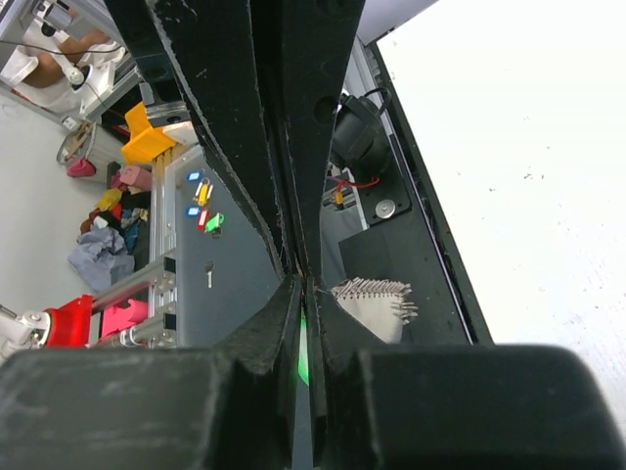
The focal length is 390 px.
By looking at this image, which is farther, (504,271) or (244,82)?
(504,271)

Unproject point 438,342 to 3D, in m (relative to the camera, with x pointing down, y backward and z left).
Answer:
(0.131, -0.464, -0.154)

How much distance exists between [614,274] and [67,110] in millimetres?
1570

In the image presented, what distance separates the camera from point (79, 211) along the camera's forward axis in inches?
93.31

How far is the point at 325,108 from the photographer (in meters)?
0.116

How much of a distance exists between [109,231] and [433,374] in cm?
250.1

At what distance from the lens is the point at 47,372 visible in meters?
0.032

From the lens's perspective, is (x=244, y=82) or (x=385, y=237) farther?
(x=385, y=237)

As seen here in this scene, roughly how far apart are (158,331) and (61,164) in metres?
2.187

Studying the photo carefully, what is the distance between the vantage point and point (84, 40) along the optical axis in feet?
3.753

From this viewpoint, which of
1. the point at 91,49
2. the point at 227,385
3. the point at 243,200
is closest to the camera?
the point at 227,385

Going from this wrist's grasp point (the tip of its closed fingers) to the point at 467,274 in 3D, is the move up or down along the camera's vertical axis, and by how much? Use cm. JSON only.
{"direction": "down", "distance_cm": 3.2}

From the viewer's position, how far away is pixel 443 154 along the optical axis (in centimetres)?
54.1

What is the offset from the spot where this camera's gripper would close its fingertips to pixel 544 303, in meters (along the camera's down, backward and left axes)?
(0.057, -0.266, -0.257)

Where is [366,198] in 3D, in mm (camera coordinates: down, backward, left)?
(-53, -583, -83)

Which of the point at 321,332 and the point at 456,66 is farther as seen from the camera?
the point at 456,66

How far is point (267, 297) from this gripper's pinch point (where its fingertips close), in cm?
50.0

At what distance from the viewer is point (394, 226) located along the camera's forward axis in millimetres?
545

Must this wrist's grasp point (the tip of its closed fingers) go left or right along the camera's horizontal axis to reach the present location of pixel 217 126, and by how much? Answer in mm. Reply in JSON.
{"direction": "left", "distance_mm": 23}

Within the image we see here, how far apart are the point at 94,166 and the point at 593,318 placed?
267.5 centimetres

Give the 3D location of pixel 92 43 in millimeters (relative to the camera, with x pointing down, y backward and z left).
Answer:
(-599, -1201, 690)

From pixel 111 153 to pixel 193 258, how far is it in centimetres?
208.2

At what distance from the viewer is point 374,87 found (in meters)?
0.646

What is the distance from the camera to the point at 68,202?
233.9 cm

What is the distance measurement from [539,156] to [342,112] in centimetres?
24.7

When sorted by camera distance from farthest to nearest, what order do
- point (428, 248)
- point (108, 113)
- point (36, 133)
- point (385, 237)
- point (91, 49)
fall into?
1. point (36, 133)
2. point (108, 113)
3. point (91, 49)
4. point (385, 237)
5. point (428, 248)

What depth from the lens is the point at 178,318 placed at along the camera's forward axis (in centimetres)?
74.1
